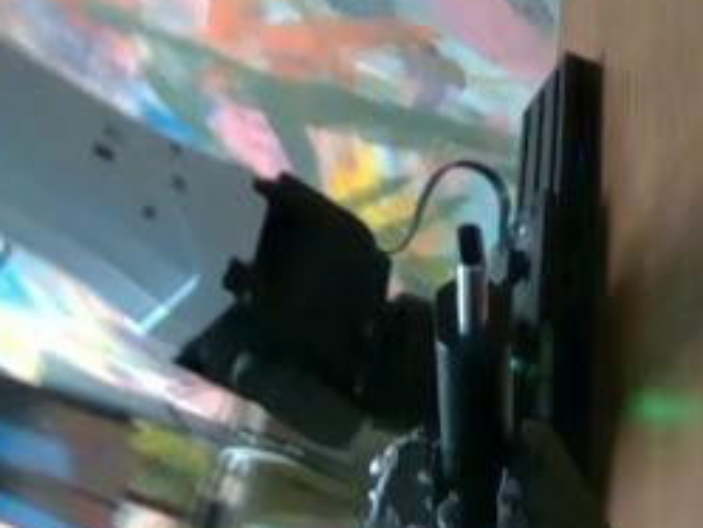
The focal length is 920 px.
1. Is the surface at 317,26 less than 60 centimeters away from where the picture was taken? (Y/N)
N.
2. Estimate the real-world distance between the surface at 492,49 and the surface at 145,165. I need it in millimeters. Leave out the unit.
729
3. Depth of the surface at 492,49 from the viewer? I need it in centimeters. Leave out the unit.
100.9
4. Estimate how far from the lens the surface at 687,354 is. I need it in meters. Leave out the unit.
0.329
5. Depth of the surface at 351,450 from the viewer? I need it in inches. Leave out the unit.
15.8
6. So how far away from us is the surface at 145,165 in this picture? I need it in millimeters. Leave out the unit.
351
